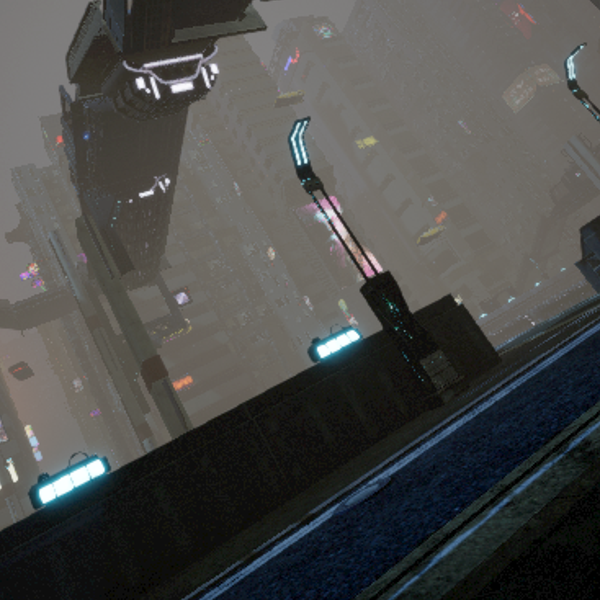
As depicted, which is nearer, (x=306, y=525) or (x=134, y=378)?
(x=306, y=525)

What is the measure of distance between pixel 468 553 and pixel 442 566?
0.15 meters

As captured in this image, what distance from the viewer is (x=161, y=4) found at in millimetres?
14854

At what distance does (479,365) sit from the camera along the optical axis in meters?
12.4

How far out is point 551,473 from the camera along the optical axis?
10.5ft

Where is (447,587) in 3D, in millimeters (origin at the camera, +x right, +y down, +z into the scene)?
(686, 1348, 2580)

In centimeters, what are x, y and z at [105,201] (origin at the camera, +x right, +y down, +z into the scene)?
(-1013, -512, 2649)

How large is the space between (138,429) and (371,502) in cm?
3464

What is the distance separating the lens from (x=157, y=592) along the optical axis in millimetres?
8109

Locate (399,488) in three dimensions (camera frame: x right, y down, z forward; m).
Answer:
(0.97, 1.83, 5.30)

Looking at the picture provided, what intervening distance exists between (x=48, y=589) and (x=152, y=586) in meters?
1.59

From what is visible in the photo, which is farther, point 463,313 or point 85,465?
point 463,313

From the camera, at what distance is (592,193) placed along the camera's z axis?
68.1m

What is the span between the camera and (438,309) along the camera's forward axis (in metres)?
12.9

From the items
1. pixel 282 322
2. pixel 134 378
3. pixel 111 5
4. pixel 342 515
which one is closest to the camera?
pixel 342 515

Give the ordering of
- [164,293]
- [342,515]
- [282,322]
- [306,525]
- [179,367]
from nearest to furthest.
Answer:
[342,515], [306,525], [164,293], [179,367], [282,322]

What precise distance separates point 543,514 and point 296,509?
20.2ft

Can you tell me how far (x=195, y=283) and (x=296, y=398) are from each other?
5896 cm

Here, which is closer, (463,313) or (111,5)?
(463,313)

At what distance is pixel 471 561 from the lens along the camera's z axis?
270 cm

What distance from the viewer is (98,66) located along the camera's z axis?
18.7 meters

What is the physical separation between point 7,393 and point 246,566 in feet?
239

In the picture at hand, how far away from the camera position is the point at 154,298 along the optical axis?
64.8 metres
